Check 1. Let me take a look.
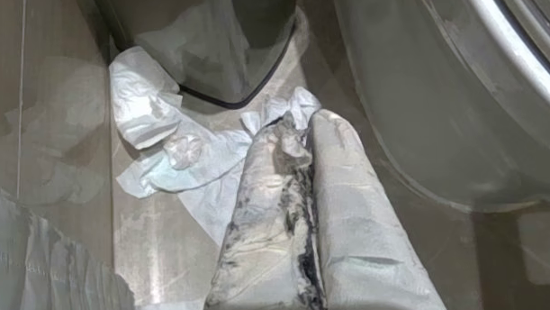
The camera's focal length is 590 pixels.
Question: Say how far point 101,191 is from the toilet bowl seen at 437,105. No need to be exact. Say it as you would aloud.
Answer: Four hundred six millimetres

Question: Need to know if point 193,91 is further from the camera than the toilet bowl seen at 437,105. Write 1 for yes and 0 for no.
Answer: 1

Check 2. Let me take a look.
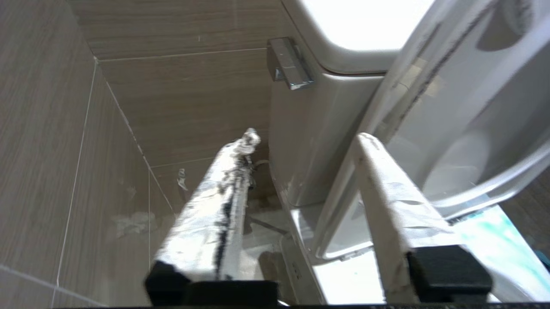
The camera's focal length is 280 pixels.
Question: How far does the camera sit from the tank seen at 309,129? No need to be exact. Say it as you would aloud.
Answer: Three hundred thirty-seven millimetres

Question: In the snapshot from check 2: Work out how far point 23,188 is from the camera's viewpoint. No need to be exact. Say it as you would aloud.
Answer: Two hundred sixty-seven millimetres

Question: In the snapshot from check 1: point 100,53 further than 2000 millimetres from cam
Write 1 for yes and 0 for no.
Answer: 0

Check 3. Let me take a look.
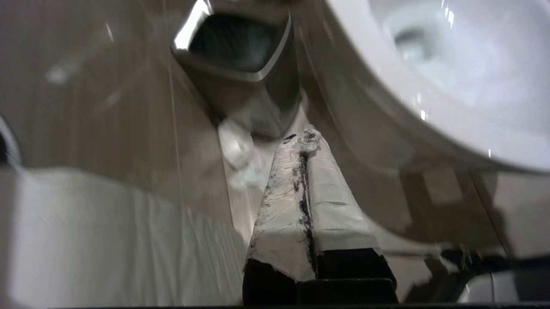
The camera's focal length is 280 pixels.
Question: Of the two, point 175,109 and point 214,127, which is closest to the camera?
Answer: Point 175,109

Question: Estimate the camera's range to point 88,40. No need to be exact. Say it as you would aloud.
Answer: Three hundred forty-four millimetres

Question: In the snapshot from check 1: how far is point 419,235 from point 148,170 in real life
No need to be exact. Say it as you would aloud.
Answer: Three hundred fifty-four millimetres

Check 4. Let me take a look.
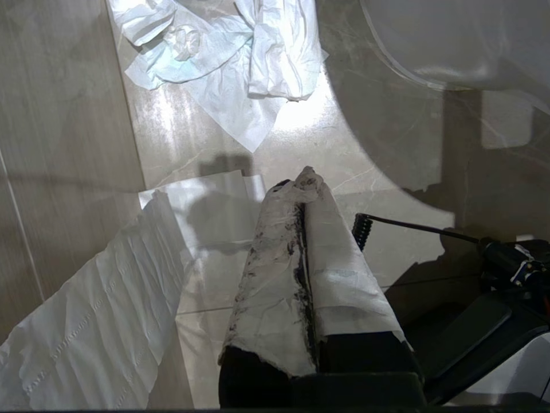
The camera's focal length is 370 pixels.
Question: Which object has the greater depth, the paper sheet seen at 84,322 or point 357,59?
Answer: Point 357,59

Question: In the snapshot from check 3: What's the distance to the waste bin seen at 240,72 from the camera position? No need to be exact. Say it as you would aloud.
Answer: Five hundred thirty millimetres

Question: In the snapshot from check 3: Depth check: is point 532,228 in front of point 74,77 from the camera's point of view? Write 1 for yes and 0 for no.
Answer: 0

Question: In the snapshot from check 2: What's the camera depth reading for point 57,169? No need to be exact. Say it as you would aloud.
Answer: Three hundred twenty-five millimetres

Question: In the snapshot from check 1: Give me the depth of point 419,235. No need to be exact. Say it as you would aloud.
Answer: Seven hundred eighteen millimetres

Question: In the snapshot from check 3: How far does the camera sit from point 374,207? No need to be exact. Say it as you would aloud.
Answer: Six hundred eighty-six millimetres

